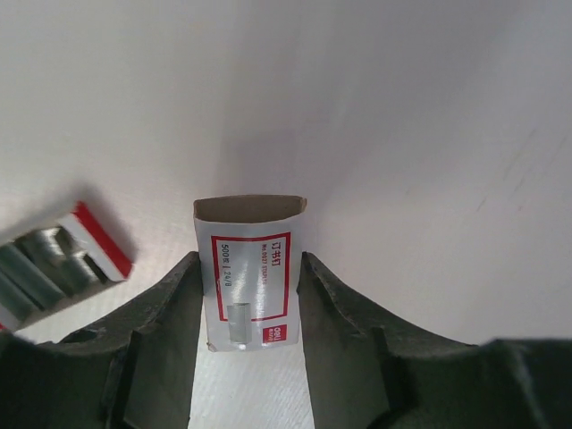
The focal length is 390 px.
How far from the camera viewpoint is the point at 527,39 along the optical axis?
0.14 meters

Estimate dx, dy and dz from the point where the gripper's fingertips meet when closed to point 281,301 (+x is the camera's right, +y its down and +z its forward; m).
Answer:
(0.012, 0.017, 0.002)

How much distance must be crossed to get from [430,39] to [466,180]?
2.38 inches

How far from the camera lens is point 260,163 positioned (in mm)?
150

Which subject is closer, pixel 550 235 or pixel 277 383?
pixel 550 235

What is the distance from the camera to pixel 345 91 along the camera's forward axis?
0.14 meters

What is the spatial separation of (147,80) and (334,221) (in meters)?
0.09

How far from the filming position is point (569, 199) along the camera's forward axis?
0.586 feet

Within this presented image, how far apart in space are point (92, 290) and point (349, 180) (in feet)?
0.39

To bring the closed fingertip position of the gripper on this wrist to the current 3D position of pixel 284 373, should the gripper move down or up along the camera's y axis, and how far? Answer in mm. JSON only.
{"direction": "down", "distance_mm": 70}

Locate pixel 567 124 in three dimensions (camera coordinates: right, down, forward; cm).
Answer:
(11.2, -3.6, 16.1)

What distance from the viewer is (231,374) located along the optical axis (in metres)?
0.21

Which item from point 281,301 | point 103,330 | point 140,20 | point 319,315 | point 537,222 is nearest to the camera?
point 103,330

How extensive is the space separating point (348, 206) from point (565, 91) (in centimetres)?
9.2

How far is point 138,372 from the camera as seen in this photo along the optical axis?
0.186ft

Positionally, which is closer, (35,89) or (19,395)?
(19,395)

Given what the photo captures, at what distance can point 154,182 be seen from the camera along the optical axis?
5.81 inches

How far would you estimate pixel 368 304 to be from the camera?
0.312 ft

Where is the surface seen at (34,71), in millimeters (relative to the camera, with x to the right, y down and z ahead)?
(-85, -49, 123)

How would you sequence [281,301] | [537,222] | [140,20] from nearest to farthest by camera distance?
[140,20] < [281,301] < [537,222]

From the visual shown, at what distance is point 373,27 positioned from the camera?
133mm

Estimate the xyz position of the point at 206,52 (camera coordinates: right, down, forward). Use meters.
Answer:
(-0.027, -0.055, 0.128)

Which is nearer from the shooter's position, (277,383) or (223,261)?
(223,261)

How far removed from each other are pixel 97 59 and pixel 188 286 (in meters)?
0.08

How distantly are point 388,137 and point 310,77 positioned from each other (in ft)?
0.13

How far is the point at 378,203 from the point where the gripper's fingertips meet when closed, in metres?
0.06

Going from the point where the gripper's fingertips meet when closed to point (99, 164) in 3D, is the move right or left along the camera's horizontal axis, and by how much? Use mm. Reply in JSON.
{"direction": "left", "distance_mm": 57}
